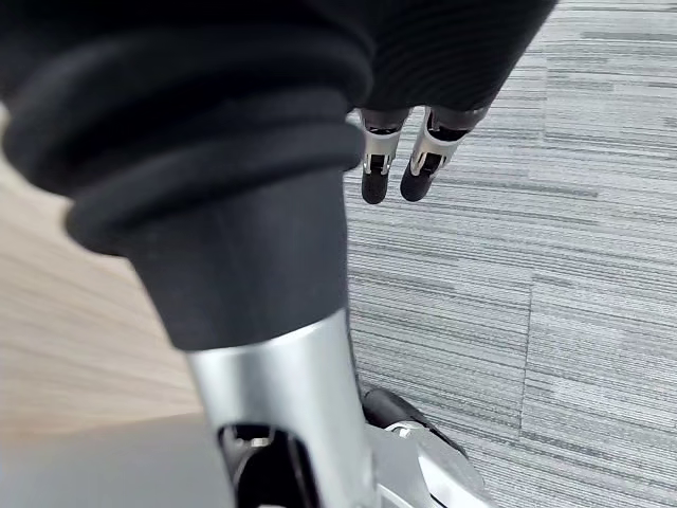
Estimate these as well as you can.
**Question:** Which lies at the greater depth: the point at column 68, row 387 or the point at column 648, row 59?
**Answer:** The point at column 648, row 59.

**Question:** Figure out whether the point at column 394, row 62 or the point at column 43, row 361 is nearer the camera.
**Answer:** The point at column 394, row 62.

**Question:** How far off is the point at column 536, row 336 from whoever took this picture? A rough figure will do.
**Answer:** 62 cm.

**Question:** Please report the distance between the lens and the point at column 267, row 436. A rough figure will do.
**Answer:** 6 cm.

